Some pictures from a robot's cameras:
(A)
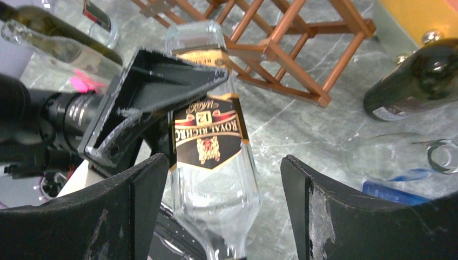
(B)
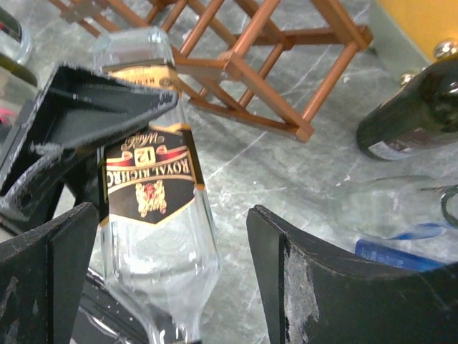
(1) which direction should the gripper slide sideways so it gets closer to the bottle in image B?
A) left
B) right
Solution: B) right
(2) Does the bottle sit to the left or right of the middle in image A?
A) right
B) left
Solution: A) right
